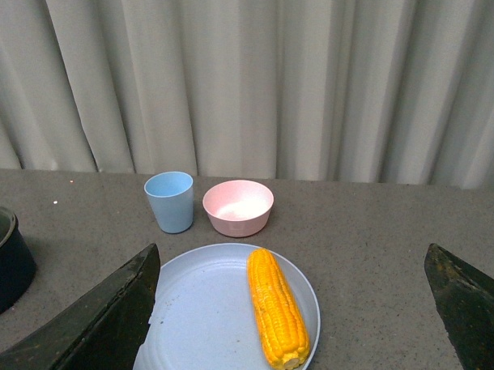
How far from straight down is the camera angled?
59°
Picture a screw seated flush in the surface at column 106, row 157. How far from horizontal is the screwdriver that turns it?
11°
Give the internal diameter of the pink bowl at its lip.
11 cm
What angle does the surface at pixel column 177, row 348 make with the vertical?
89°
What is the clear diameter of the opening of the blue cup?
7 cm
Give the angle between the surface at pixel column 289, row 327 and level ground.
4°
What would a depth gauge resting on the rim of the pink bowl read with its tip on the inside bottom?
4 cm
